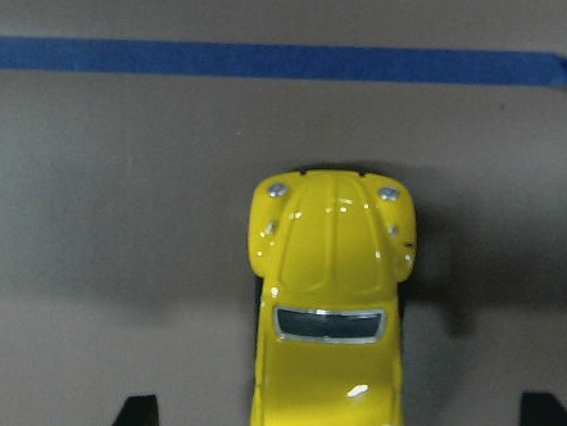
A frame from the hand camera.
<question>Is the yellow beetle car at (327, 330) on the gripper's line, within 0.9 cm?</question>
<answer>no</answer>
